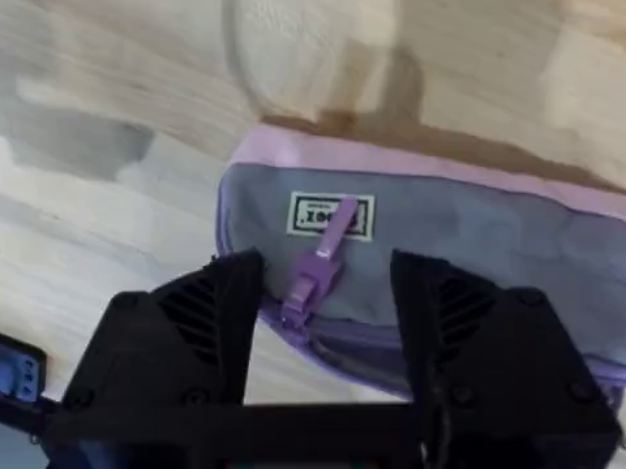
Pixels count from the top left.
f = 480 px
- Point (x=257, y=100) and point (x=356, y=388): which one is nearer to the camera?
- Point (x=257, y=100)
- What's the z-distance of point (x=526, y=69) from the camera?
- 21.9 cm
- What depth does the camera see point (x=393, y=386) at?
- 18.9 cm
- i need the depth for point (x=188, y=362)
- 10.1 cm
